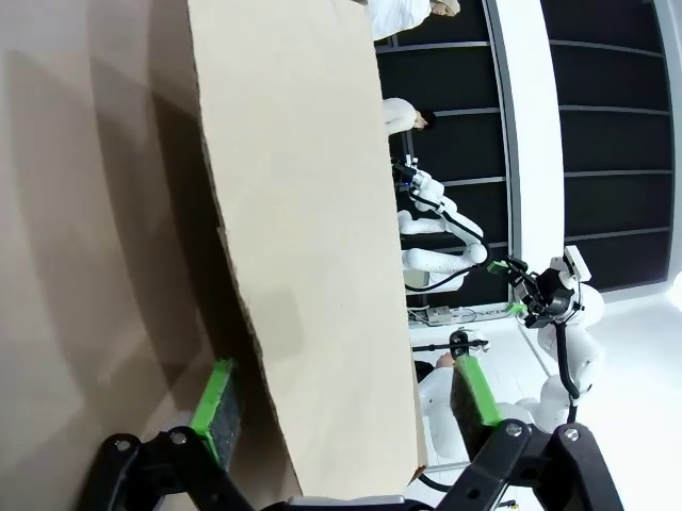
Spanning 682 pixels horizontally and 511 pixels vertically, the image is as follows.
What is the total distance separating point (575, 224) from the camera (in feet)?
14.917

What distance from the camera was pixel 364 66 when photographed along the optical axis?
0.188 meters

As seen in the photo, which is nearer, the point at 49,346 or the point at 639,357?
the point at 49,346

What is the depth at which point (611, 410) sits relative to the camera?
9.642ft

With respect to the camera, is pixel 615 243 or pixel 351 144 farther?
pixel 615 243

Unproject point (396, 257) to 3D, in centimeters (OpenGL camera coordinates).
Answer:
(3.4, 0.2, -22.8)

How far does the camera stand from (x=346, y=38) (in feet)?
0.566

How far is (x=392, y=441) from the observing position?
23.4 cm

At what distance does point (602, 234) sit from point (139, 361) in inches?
228.56

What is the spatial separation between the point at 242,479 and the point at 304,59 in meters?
0.207

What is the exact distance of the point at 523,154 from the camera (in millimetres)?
4199

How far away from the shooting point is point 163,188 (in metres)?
0.158

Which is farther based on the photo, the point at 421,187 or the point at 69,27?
the point at 421,187

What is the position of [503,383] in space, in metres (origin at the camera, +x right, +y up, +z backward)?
(1.847, -1.381, -3.955)

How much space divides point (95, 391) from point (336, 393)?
0.348 feet

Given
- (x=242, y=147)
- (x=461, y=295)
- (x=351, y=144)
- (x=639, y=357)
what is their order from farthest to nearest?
(x=461, y=295) > (x=639, y=357) > (x=351, y=144) > (x=242, y=147)

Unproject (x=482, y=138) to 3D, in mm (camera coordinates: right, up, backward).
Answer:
(1802, 1546, -4510)

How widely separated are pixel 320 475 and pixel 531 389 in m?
4.332

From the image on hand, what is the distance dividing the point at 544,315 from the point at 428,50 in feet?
14.815

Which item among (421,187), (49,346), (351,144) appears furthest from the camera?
(421,187)

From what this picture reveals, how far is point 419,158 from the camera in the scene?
4.759 metres

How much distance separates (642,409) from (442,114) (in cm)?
405.5

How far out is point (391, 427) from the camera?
0.231 m
